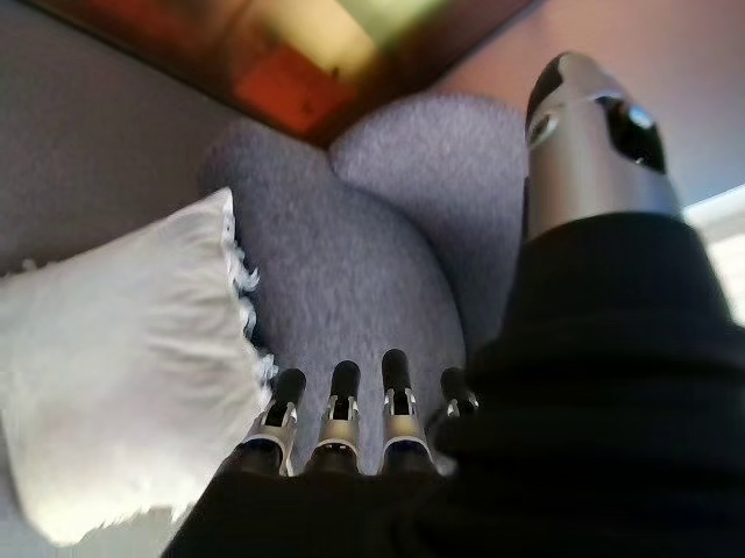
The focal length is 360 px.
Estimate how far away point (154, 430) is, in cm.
37.6
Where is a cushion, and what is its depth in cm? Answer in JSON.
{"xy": [116, 359], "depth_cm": 38.8}
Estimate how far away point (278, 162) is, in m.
0.552
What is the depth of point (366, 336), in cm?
55.0
